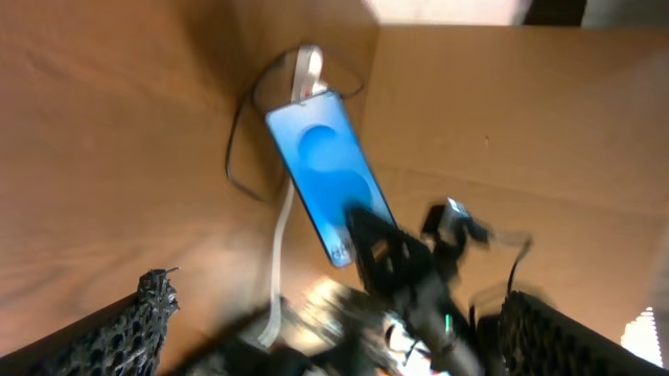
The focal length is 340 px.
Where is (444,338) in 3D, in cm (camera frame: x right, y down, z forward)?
(9.4, 13.1, 29.3)

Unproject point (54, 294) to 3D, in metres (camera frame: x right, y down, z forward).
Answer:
(-0.271, 0.102, 0.323)

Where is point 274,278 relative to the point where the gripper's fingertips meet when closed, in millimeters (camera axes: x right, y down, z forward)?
(-150, 184, 724)

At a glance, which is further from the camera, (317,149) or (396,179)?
(396,179)

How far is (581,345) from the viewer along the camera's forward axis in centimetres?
6.5

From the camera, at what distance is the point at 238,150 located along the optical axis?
1.754 feet

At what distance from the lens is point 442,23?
90.3cm

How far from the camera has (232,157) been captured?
1.712 ft

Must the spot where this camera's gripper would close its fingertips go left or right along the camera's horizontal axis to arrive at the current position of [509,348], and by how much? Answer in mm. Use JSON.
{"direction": "right", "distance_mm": 48}

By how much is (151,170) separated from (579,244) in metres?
0.95

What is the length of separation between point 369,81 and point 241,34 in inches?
23.66

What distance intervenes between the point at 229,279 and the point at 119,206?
12.26 inches

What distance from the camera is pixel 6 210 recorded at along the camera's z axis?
265 millimetres

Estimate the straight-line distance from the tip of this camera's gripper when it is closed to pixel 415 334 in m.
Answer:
0.23

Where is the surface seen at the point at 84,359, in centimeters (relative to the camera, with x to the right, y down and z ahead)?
(-4.9, 3.3, 6.5)

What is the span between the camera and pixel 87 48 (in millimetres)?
282

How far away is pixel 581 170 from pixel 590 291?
30.6cm

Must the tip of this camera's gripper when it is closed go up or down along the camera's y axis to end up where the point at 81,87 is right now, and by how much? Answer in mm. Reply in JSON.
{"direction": "up", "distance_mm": 120}

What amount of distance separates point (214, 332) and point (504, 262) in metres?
0.74

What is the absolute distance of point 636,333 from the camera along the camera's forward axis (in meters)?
0.82

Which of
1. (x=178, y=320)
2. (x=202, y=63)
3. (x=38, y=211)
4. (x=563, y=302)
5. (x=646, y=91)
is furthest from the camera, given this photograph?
(x=563, y=302)

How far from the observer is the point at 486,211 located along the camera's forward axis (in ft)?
3.02

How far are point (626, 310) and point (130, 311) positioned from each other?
3.583ft

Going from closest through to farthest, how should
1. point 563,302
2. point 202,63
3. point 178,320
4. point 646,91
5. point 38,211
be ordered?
1. point 38,211
2. point 202,63
3. point 178,320
4. point 646,91
5. point 563,302

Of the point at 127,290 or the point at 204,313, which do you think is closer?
the point at 127,290

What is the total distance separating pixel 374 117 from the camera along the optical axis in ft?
3.29

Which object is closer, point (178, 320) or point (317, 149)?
point (317, 149)
